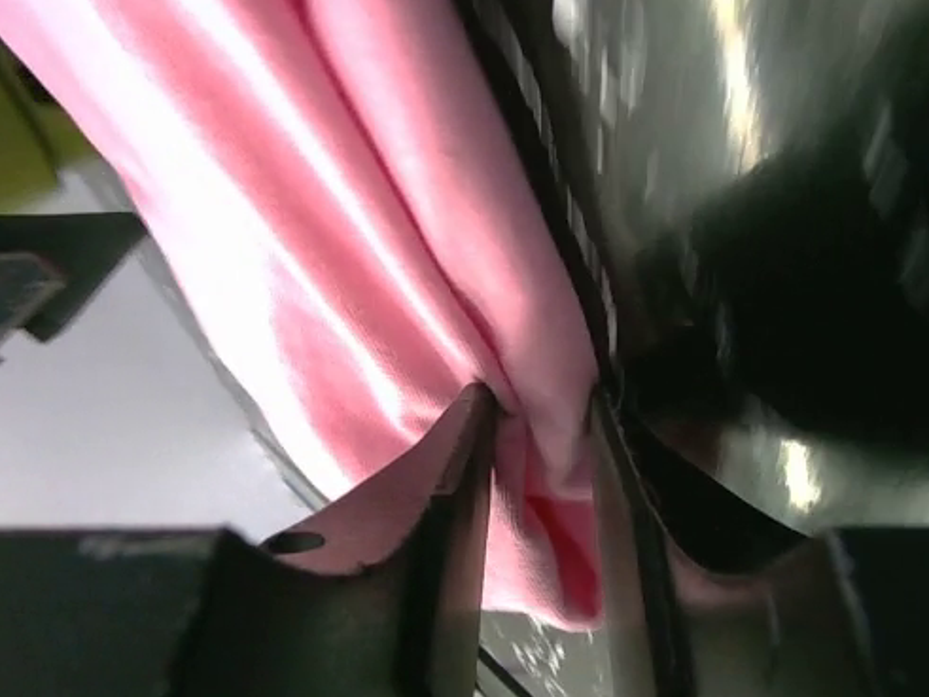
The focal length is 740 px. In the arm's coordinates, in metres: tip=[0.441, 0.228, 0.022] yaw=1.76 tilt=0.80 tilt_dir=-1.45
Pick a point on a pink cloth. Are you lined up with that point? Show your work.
Pink cloth: pixel (231, 6)
Where the gripper would land if it went straight down: (539, 400)
Offset right in the image ≈ -0.053 m
Offset up in the image ≈ 0.070 m
Image right, in the arm's axes = (cos(yaw), sin(yaw)) = (cos(1.76), sin(1.76)) = (-0.188, 0.982)
Image up, in the arm's axes = (-sin(yaw), cos(yaw)) = (-0.982, -0.188)
Move = offset right · image right + offset up · image up = -0.053 · (-0.188, 0.982) + 0.070 · (-0.982, -0.188) = (-0.059, -0.065) m
Goal = tip + move = (0.441, 0.228) + (-0.059, -0.065) = (0.382, 0.163) m
Length of the move = √((-0.059)² + (-0.065)²) = 0.088 m
Lined up (within 0.02 m)? 0.088 ≥ 0.02, so no
